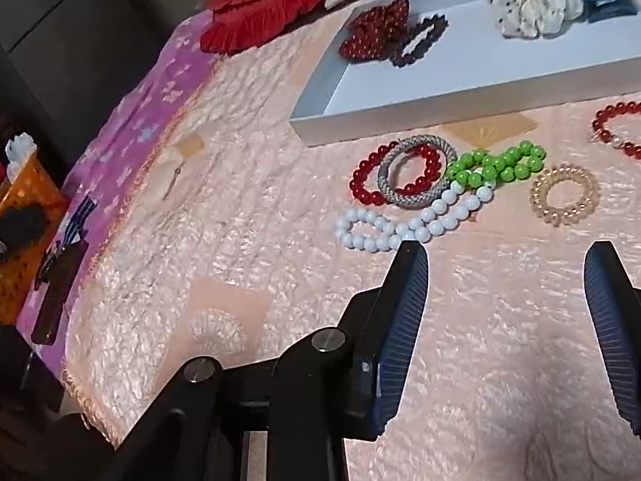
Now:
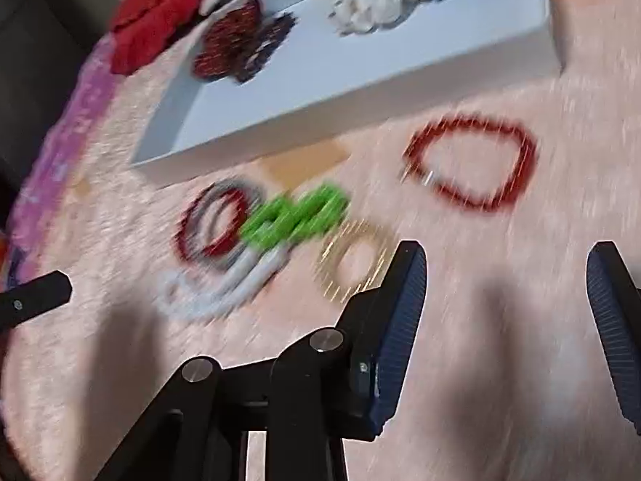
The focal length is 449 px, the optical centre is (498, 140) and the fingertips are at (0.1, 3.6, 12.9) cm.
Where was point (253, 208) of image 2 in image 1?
[447, 160]
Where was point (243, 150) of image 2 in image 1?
[416, 118]
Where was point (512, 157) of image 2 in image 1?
out of view
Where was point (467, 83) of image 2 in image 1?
[629, 82]
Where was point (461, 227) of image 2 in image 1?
out of view
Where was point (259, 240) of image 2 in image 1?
[460, 182]
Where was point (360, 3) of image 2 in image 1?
[528, 15]
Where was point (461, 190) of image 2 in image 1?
out of view
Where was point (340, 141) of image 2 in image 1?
[526, 114]
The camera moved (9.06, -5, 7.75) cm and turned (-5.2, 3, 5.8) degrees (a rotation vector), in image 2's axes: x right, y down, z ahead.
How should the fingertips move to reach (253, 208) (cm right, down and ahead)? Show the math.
In image 1: (447, 160)
Lens distortion: too large to triangulate
Estimated depth ≈ 22.9 cm
Right of the camera ≈ -14.1 cm
Down from the camera ≈ 3.9 cm
From the fingertips = (right, down, depth) - fingertips = (-14.1, 3.9, 22.9) - (0.1, 3.6, 12.9) = (-14.2, 0.3, 10.0) cm
Would closing now pinch that exact spot? no
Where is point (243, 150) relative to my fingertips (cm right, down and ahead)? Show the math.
In image 1: (416, 118)
Lens distortion: too large to triangulate
Estimated depth ≈ 25.3 cm
Right of the camera ≈ -16.2 cm
Down from the camera ≈ 0.6 cm
From the fingertips = (right, down, depth) - fingertips = (-16.2, 0.6, 25.3) - (0.1, 3.6, 12.9) = (-16.3, -3.0, 12.4) cm
Would closing now pinch that exact spot? no
